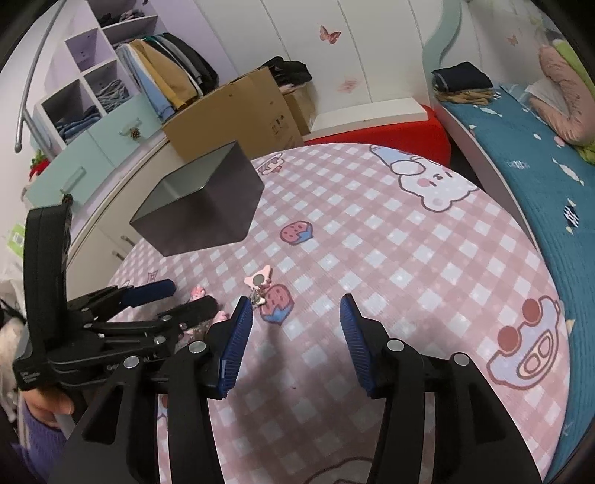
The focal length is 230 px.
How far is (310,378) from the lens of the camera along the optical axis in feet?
0.390

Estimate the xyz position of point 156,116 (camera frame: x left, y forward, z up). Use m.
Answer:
(0.688, 0.872, 0.661)

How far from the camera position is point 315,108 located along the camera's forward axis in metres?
1.295

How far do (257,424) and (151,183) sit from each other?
97.6cm

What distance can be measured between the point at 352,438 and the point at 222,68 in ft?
5.411

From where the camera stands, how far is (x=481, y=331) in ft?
0.297

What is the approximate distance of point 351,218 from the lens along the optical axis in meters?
0.185

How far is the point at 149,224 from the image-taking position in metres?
0.225

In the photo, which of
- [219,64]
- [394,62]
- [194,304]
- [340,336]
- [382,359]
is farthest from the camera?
[219,64]

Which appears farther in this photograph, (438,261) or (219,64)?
(219,64)

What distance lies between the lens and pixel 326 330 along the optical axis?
0.135m

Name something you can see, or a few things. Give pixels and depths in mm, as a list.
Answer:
- pink charm (260,283): 175 mm
- table (409,242): 148 mm

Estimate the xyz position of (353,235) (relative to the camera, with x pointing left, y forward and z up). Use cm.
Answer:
(-4.7, 17.4, 1.0)

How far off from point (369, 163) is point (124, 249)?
2.806 ft

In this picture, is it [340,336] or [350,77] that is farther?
[350,77]

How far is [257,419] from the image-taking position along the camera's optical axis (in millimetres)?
111

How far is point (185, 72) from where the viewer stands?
0.868 m

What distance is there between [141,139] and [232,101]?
0.524 meters
